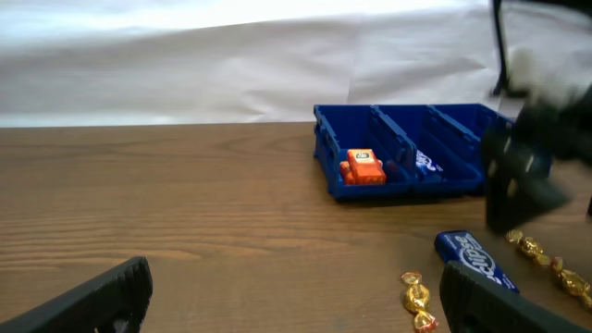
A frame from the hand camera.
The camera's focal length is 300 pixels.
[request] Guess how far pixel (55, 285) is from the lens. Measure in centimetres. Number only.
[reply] 28.1
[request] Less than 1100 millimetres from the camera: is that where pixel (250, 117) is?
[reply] Yes
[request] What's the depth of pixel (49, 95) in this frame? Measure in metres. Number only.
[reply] 0.549
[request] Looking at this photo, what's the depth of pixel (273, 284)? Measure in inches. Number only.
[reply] 11.4
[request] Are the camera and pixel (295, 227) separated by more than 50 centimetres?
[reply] No
